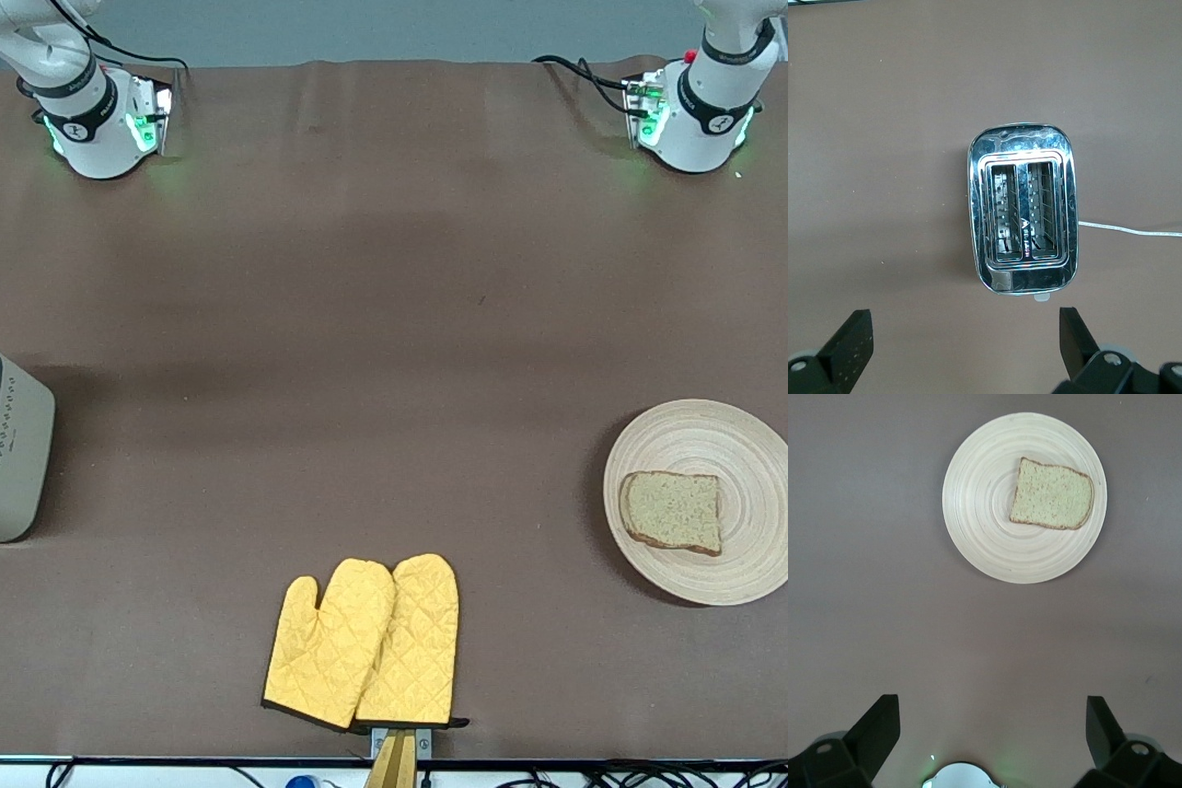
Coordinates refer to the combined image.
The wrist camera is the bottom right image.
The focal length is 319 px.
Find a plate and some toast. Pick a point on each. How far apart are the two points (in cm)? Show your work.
Plate: pixel (986, 508), depth ≈ 61.2 cm
Toast: pixel (1052, 494), depth ≈ 58.6 cm
Offset across the image ≈ 12.3 cm
Depth offset = 61.2 - 58.6 = 2.6 cm
Straight-line distance = sqrt(offset across the image^2 + depth offset^2) = sqrt(12.3^2 + 2.6^2) = 12.6 cm
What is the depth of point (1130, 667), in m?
0.68
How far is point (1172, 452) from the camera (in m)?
0.60
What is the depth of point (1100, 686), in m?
0.69
